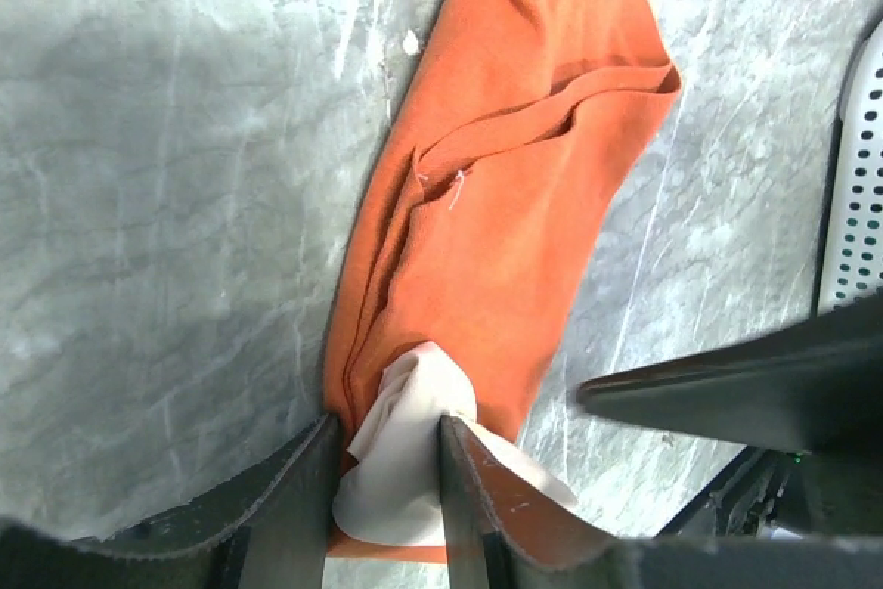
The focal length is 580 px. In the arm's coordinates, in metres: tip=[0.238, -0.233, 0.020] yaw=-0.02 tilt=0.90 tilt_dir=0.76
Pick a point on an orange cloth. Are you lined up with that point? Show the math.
Orange cloth: pixel (536, 99)
Spot straight below the gripper: (385, 426)
Gap right in the image: about 0.049 m
Gap up in the image: about 0.082 m
Image right, in the arm's axes = (cos(yaw), sin(yaw)) = (cos(-0.02), sin(-0.02)) = (1.000, -0.020)
Image up, in the arm's axes = (-sin(yaw), cos(yaw)) = (0.020, 1.000)
Move = gap right * image right + gap up * image up = 0.049 * (1.000, -0.020) + 0.082 * (0.020, 1.000) = (0.051, 0.081) m
Goal = tip + move = (0.238, -0.233) + (0.051, 0.081) = (0.289, -0.152) m
Length of the move = sqrt(0.051^2 + 0.081^2) = 0.096 m
Lined up (within 0.02 m)? 0.096 >= 0.02, so no
